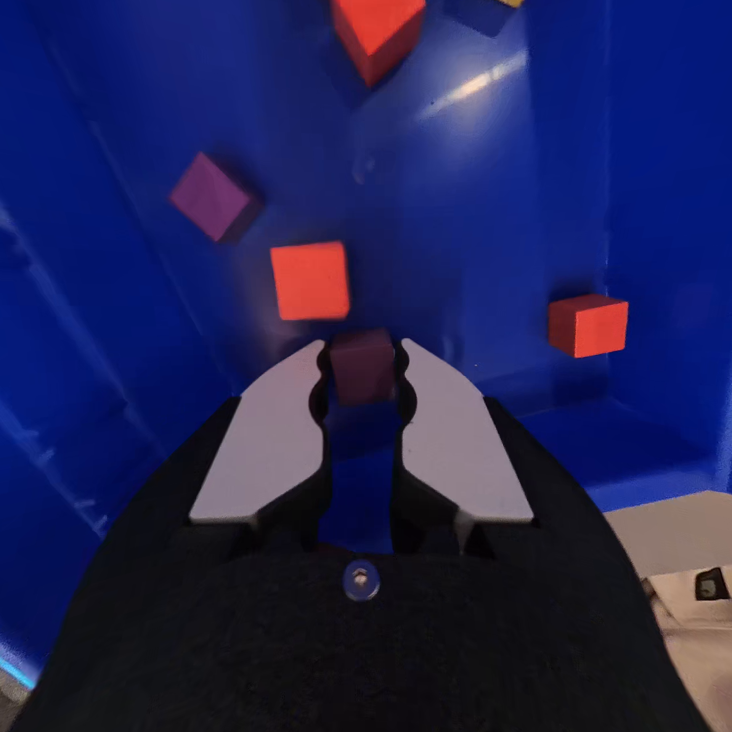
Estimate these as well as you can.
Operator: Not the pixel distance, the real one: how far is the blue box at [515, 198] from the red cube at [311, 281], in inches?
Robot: 3.5
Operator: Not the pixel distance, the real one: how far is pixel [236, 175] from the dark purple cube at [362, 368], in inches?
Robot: 3.6
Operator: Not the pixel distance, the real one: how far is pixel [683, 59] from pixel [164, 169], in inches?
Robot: 6.8
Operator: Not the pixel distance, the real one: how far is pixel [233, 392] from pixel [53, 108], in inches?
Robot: 4.6
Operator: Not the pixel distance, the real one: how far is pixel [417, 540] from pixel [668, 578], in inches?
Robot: 15.8
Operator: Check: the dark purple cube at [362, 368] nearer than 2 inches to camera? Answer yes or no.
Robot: No
